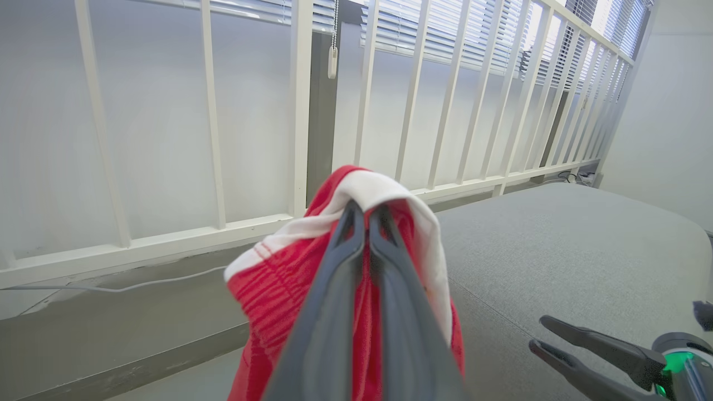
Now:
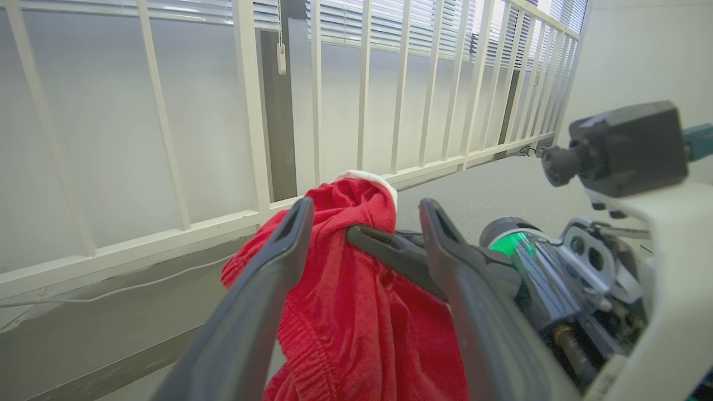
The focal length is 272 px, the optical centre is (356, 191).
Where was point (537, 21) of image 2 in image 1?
[591, 42]
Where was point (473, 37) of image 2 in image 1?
[525, 54]
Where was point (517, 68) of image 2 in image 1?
[566, 89]
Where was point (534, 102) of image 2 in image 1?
[581, 126]
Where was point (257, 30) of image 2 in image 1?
[313, 31]
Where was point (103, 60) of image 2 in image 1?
[158, 50]
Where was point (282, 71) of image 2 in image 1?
[331, 75]
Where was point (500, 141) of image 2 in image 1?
[541, 164]
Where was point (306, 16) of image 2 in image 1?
[362, 22]
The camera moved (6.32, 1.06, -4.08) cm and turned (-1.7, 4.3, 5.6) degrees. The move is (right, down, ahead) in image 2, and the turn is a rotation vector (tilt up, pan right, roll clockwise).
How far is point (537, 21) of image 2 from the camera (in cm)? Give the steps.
Same point in image 1: (591, 42)
Lens distortion: too large to triangulate
Depth ≈ 190.6 cm
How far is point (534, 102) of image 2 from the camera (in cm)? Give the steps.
Same point in image 1: (581, 126)
Lens distortion: small
Corrected for the turn = (581, 126) rotated by (1.7, -4.3, -5.6) degrees = (543, 102)
Parallax in x = 543 − 534 = 9 px, too small to triangulate
Depth ≈ 227.5 cm
